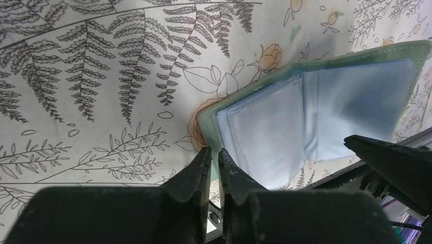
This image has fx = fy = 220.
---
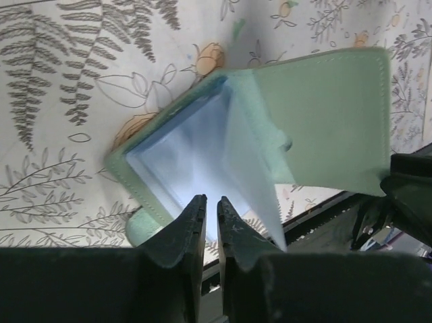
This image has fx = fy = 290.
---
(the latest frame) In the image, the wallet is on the right.
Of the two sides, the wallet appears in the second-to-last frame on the right.
